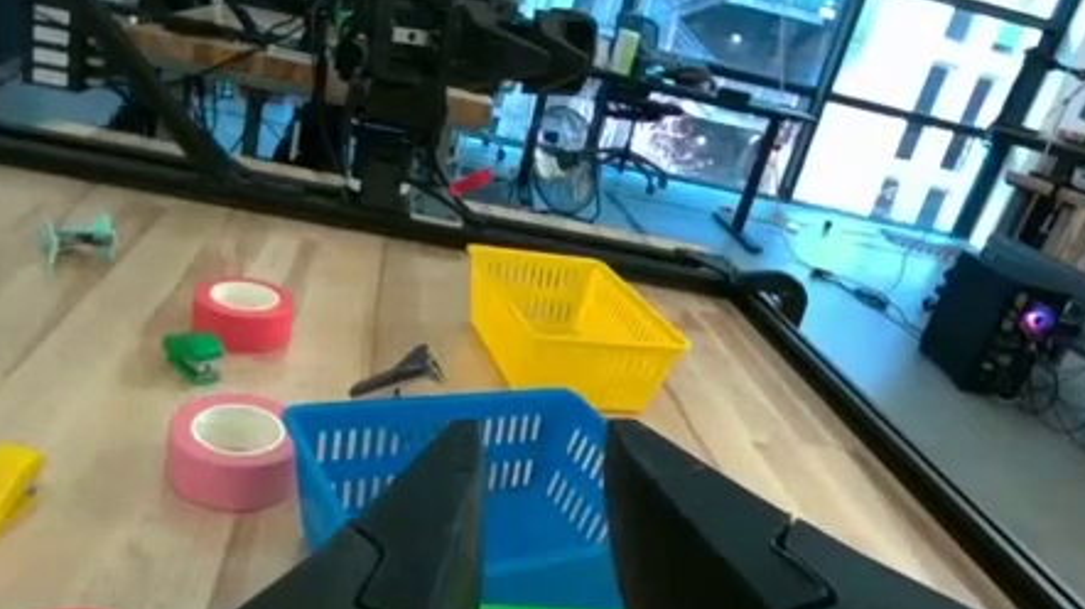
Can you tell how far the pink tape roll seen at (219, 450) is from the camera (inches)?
14.0 inches.
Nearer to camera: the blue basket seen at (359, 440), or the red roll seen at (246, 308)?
The blue basket.
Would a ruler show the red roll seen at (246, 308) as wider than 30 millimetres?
Yep.
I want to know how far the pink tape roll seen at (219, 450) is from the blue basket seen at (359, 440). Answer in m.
0.062 metres.
